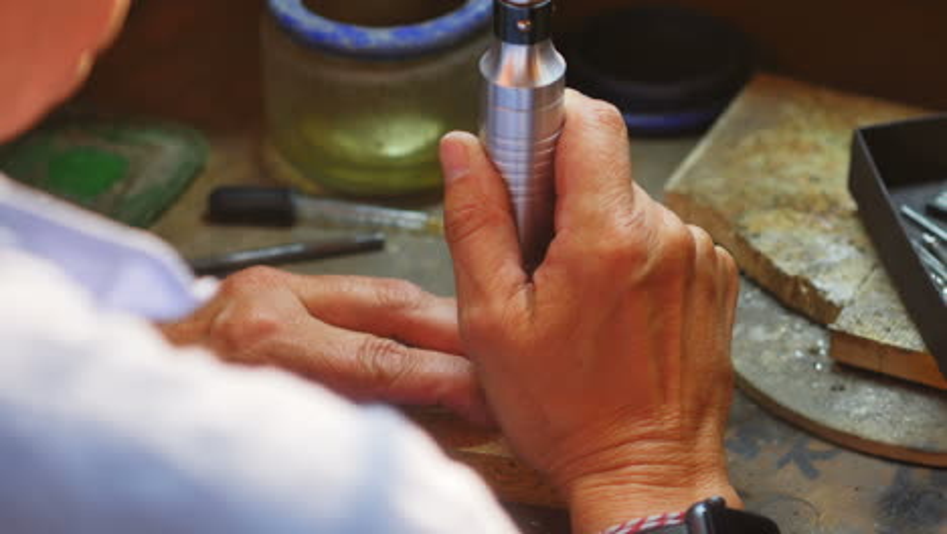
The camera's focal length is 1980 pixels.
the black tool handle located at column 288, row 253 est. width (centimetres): 0.9
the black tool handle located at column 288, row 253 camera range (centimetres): 96.9
